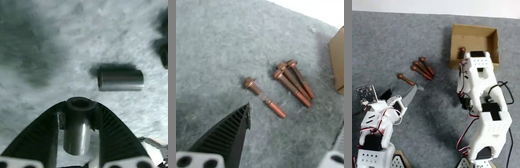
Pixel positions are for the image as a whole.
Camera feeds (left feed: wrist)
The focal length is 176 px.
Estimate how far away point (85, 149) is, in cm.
11.6
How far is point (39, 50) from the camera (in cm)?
12.3
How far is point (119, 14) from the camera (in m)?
0.112
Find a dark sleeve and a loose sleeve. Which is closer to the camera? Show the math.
Dark sleeve: pixel (75, 130), depth ≈ 10.9 cm
Loose sleeve: pixel (120, 79), depth ≈ 13.4 cm
Compare the depths: 10.9 < 13.4
Answer: dark sleeve
